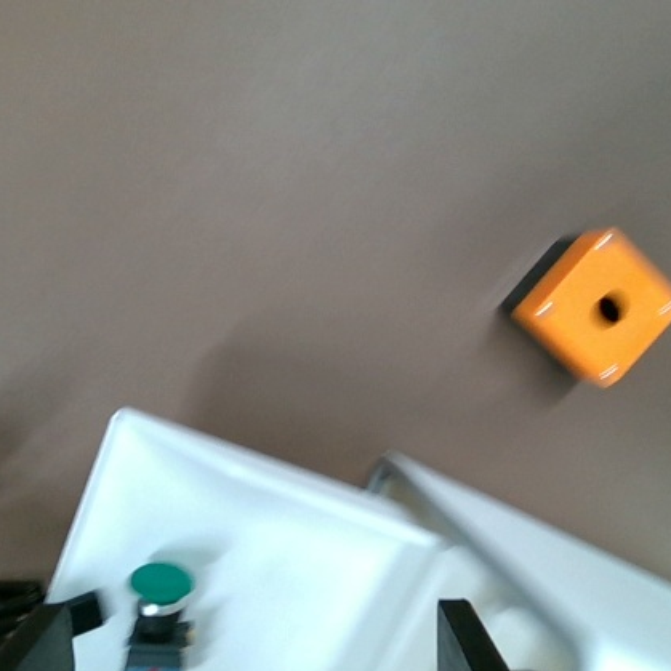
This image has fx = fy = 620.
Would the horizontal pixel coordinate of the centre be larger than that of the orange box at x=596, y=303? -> No.
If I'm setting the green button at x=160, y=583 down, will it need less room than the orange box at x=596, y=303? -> Yes.
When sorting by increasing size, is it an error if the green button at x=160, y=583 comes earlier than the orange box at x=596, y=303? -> No.
